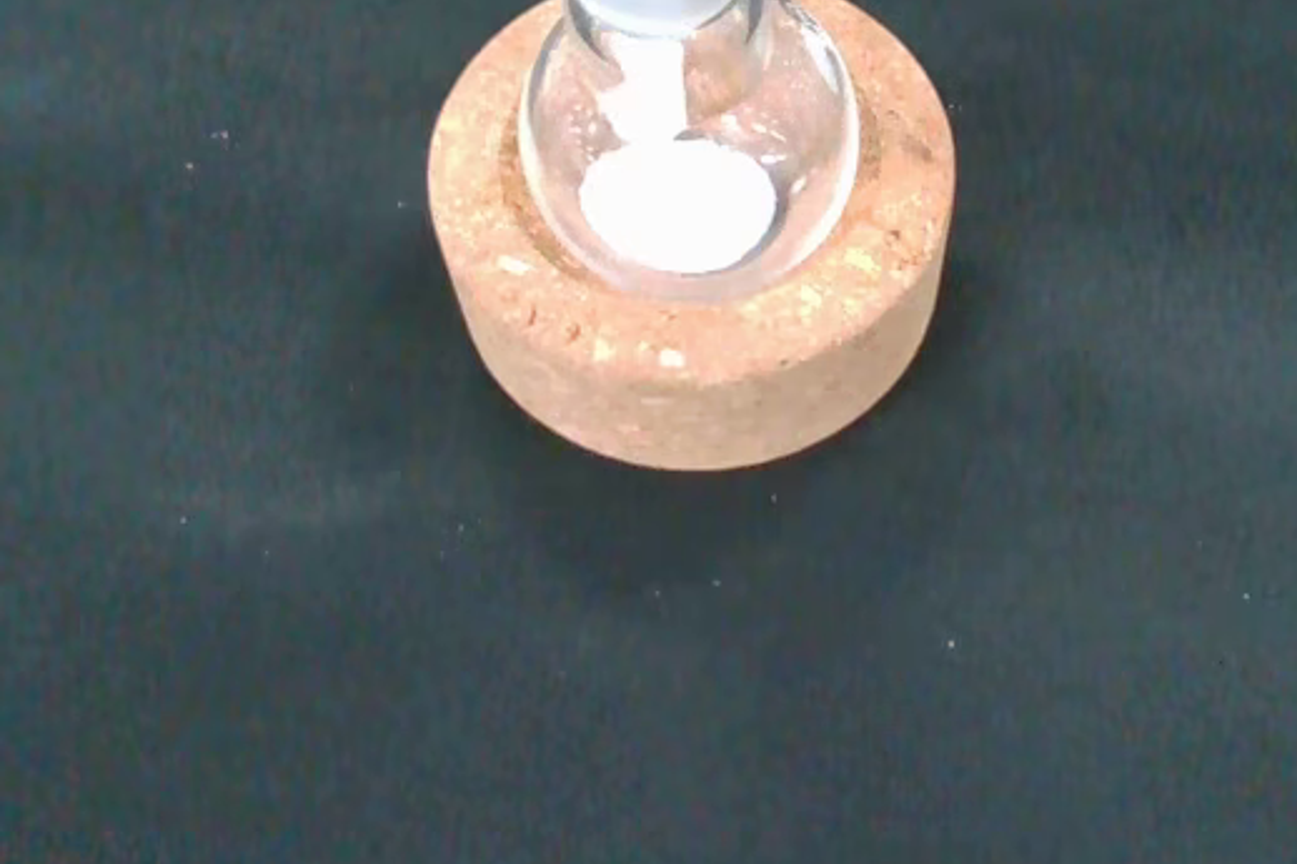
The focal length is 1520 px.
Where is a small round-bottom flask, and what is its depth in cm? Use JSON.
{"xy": [687, 123], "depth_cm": 21.0}
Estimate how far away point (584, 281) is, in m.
0.22
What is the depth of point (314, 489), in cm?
23.2
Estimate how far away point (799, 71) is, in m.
0.22
